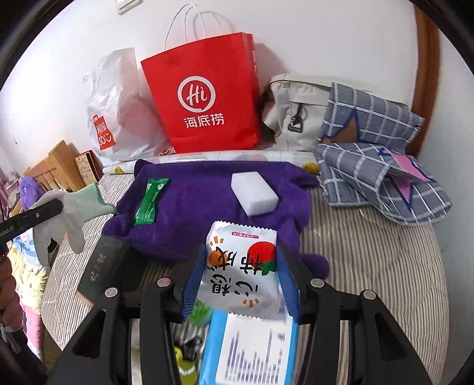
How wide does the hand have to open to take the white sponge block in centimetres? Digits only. 5.4
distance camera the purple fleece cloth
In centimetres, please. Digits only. 34.1
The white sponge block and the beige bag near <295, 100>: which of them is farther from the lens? beige bag
